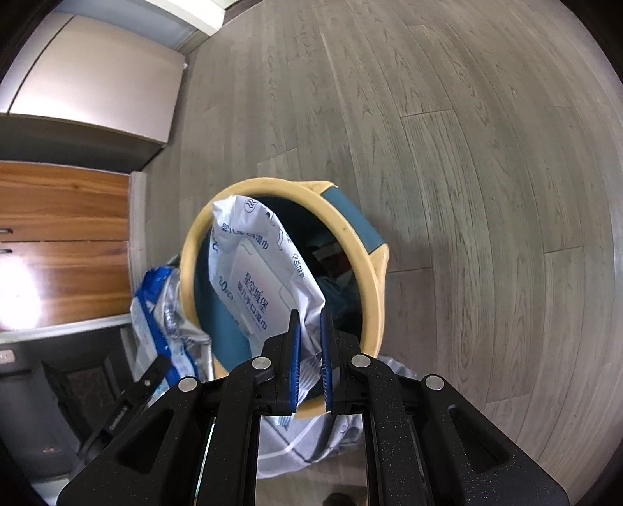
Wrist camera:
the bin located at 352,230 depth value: 18.5 cm
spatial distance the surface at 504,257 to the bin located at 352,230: 34.4 cm
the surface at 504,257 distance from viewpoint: 32.7 cm
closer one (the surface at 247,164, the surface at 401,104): the surface at 401,104
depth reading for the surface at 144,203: 83.6 cm
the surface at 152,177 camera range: 79.5 cm
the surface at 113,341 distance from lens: 98.3 cm
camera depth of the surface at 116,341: 100.4 cm
